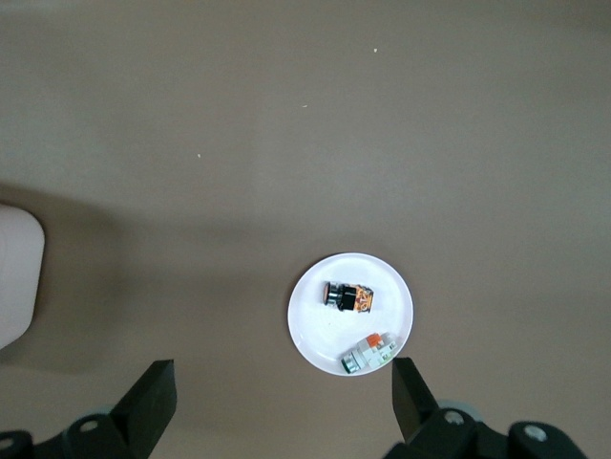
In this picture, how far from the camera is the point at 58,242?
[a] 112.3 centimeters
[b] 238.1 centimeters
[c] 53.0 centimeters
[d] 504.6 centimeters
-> [c]
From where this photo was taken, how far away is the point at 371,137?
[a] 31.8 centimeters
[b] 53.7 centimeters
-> [b]
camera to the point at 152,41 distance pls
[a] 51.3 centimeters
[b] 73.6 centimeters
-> [a]
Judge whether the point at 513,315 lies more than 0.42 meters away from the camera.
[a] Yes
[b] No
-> [a]
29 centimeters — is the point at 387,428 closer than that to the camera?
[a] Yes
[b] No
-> [b]
